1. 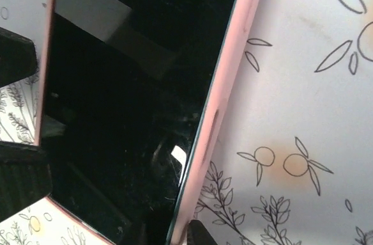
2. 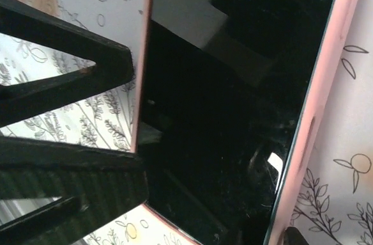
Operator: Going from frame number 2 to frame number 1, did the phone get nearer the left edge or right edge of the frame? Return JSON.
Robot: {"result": "left edge"}
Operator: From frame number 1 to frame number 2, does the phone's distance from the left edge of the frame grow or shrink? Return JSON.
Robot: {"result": "grow"}
